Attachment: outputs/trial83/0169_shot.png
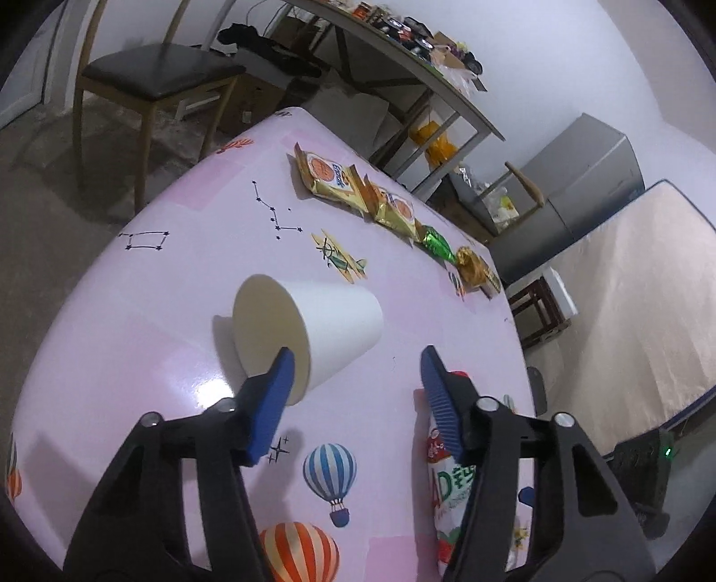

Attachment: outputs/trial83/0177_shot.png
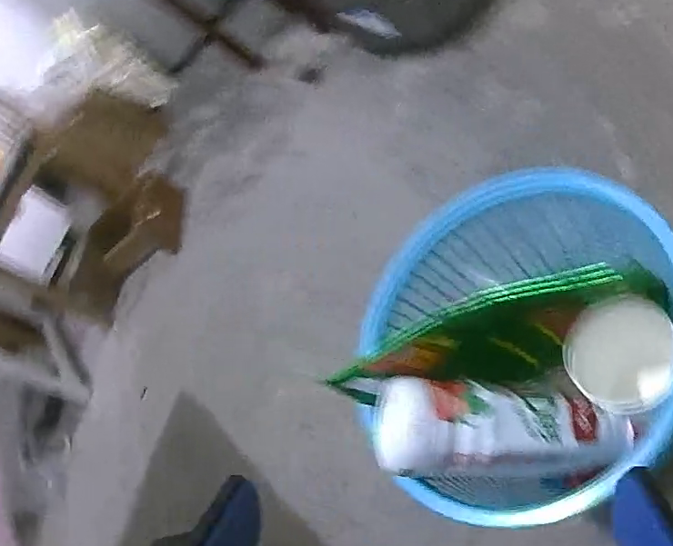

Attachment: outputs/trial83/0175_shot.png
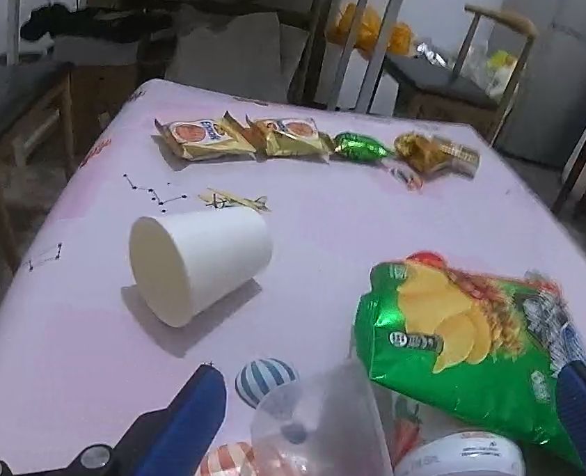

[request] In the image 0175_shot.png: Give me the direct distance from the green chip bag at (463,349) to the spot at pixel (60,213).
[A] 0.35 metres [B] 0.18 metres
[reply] A
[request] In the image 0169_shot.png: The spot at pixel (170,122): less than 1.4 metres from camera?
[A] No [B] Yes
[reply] B
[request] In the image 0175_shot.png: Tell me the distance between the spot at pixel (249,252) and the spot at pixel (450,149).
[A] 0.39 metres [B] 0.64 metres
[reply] A
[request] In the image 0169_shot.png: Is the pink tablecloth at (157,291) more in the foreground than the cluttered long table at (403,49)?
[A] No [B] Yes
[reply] B
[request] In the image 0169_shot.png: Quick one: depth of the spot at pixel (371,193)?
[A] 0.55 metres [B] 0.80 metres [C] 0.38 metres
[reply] C
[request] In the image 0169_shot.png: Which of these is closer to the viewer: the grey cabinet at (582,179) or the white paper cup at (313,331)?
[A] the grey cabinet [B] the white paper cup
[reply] B
